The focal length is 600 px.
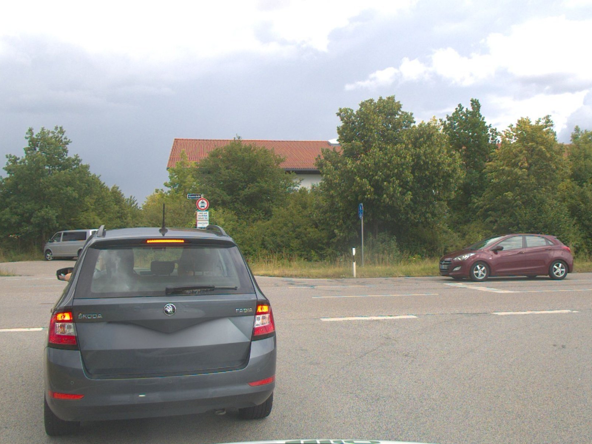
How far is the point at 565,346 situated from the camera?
7354 mm

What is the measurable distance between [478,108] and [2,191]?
33202 millimetres

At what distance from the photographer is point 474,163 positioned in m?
38.1

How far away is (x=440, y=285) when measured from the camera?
54.7ft

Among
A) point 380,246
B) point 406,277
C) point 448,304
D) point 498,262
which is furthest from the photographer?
point 380,246

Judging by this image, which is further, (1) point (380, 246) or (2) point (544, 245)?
(1) point (380, 246)

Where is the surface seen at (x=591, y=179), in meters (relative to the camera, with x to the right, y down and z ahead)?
(17.68, -2.42, 35.57)

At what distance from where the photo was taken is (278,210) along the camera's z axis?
1346 inches

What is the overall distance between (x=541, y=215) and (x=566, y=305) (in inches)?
801

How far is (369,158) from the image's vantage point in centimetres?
2883

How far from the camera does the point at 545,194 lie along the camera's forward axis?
30.7 m

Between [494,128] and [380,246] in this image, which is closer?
[380,246]

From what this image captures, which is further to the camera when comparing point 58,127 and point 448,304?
point 58,127

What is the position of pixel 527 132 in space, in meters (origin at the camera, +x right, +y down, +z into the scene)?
(12.53, -4.63, 32.15)

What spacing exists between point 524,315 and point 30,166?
38.9 metres

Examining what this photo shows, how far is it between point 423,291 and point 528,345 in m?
7.26

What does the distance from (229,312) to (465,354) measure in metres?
4.04

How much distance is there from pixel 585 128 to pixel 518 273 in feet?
84.4

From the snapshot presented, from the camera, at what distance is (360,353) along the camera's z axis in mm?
7093

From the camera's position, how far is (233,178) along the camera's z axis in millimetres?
35662

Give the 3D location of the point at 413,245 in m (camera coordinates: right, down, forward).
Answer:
(6.66, 1.28, 33.82)

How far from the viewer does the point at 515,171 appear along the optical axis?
3150cm

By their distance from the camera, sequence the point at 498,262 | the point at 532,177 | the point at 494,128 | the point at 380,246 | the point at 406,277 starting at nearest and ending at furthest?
the point at 498,262
the point at 406,277
the point at 380,246
the point at 532,177
the point at 494,128
